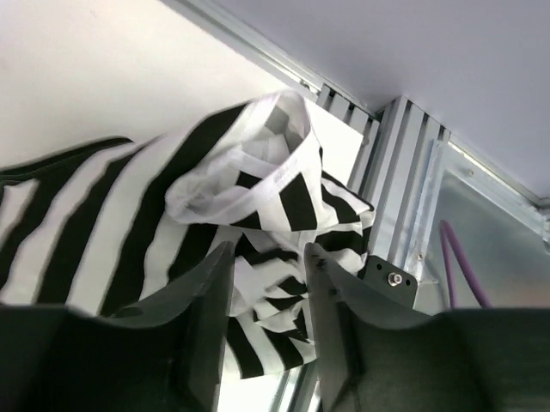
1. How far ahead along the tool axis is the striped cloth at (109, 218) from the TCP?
~4.3 centimeters.
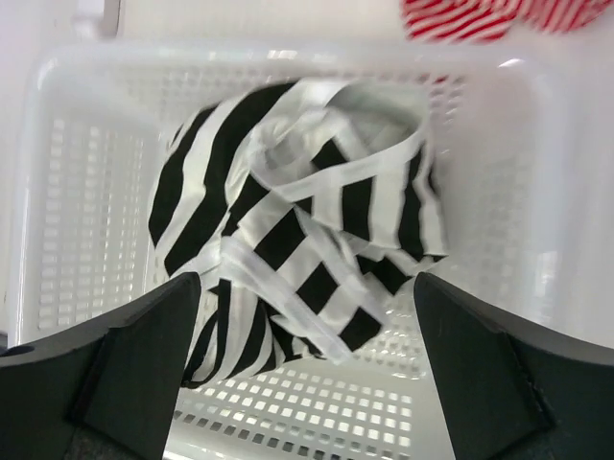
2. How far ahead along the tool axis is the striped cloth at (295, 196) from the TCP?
~8.9 centimeters.
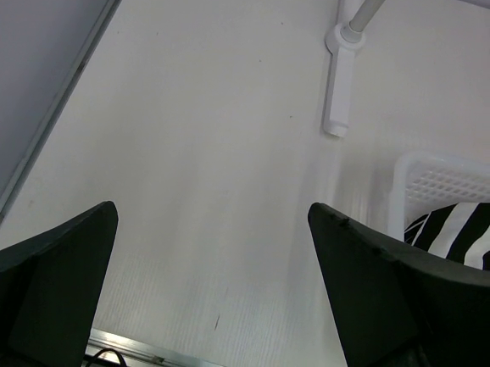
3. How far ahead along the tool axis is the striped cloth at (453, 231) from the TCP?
~10.9 centimeters.
